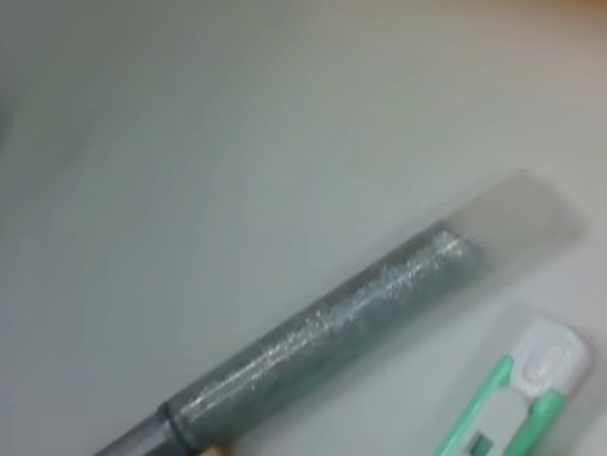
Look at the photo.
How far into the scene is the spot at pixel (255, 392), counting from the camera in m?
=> Approx. 0.264 m
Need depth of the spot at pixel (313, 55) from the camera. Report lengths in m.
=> Approx. 0.290 m
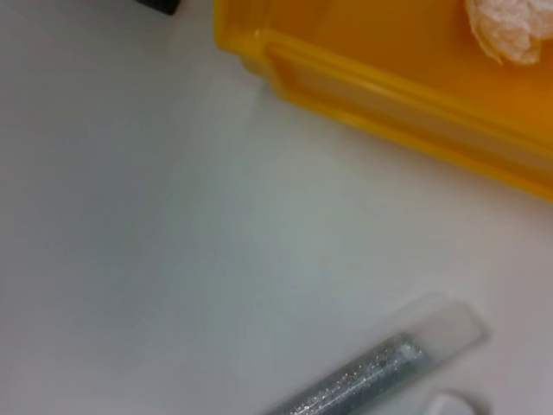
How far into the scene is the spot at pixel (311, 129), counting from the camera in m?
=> Approx. 0.201 m
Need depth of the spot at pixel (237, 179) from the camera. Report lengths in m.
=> Approx. 0.202 m
